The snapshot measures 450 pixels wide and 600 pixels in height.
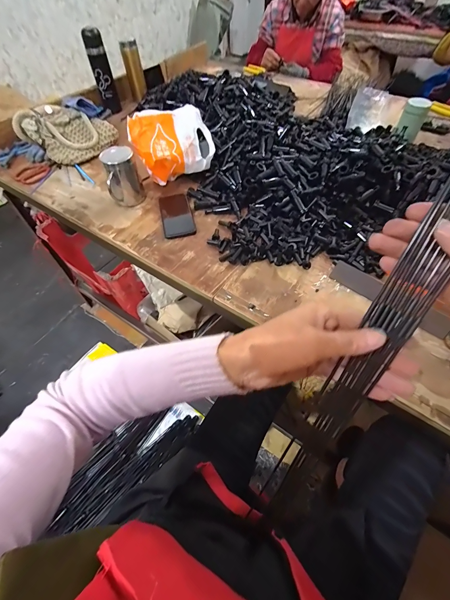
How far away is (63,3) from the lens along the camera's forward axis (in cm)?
190.0

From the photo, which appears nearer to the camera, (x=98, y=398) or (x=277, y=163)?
(x=98, y=398)

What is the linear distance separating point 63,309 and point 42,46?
185.4cm

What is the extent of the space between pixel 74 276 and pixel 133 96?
776 mm

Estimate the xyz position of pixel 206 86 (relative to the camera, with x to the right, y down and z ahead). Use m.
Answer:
(-0.064, -0.746, 0.977)

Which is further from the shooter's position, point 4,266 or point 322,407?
point 4,266

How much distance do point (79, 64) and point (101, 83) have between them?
1.57 metres

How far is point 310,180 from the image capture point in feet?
2.19

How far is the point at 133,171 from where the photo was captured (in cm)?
68.2

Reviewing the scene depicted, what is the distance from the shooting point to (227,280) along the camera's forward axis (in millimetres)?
572

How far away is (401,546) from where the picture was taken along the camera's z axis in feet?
1.23

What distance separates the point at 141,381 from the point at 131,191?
578mm

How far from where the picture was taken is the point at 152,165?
699 mm

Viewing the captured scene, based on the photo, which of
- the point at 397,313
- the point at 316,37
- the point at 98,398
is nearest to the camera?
the point at 397,313

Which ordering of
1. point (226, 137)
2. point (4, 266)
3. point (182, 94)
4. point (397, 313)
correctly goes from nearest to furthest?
point (397, 313)
point (226, 137)
point (182, 94)
point (4, 266)

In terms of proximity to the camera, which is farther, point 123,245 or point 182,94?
point 182,94

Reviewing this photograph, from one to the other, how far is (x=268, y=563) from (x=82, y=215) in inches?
29.80

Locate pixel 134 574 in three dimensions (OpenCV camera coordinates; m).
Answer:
(-0.067, 0.202, 0.206)

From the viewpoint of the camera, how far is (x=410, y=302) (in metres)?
0.23

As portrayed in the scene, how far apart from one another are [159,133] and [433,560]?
3.511 feet

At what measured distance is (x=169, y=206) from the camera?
2.565 ft

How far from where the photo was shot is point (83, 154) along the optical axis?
2.734 ft

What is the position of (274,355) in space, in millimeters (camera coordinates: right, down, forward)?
(41, 45, 228)
